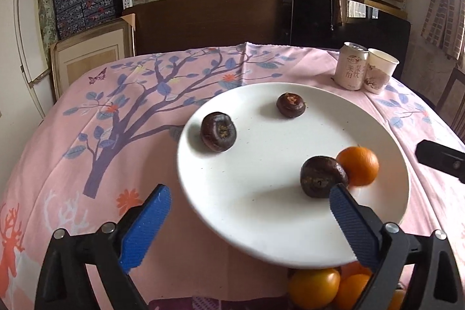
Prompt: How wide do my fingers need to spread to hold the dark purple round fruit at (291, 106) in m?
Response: approximately 0.037 metres

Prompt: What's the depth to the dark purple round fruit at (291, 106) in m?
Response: approximately 0.263 metres

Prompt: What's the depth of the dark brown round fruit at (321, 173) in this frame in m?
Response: approximately 0.166 metres

